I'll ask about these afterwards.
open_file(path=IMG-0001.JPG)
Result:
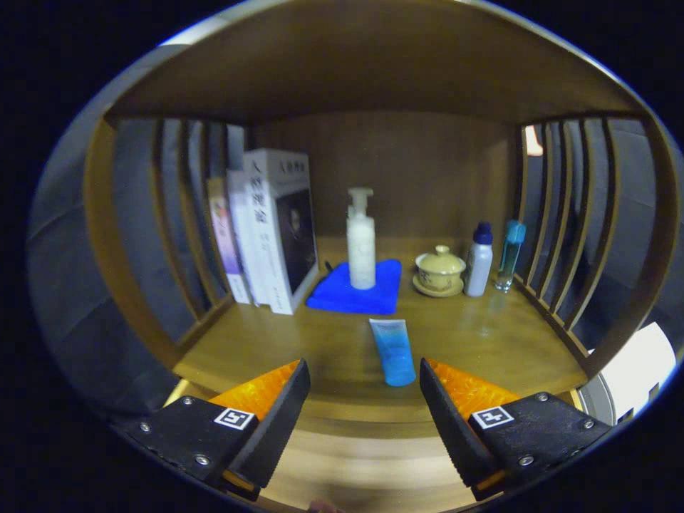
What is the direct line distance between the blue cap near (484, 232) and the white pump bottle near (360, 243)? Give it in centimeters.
19.1

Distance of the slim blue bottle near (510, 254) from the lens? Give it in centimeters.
32.2

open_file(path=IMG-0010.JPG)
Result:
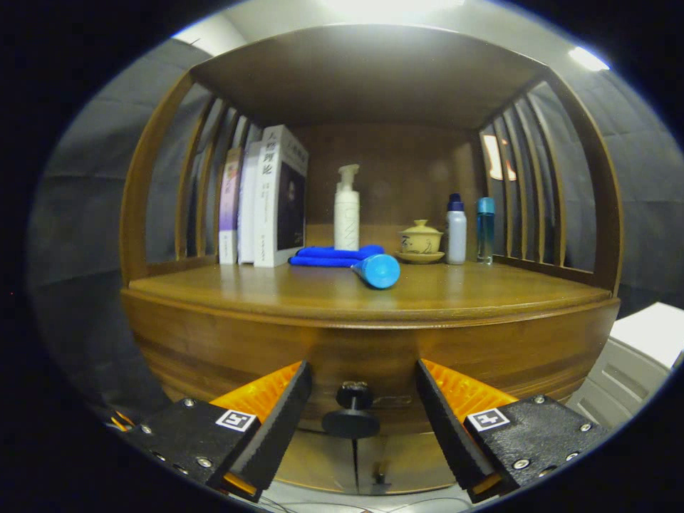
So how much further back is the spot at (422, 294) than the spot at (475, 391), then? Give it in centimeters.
10.0

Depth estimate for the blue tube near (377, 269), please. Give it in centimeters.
20.9

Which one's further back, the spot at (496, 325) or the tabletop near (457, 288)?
tabletop near (457, 288)

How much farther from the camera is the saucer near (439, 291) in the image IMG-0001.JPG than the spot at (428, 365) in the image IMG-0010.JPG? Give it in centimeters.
21.6

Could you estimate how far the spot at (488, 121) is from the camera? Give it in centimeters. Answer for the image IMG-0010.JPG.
35.3

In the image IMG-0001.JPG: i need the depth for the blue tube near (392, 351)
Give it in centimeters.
23.4

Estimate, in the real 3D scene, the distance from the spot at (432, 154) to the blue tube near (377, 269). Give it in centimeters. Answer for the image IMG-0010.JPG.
41.3

